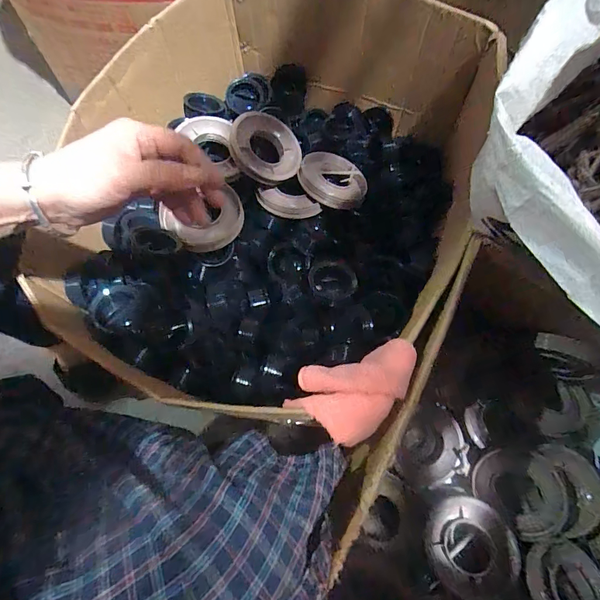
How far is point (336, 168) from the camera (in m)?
0.650
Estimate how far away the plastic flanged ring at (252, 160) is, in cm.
64.3
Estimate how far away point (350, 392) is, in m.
0.356
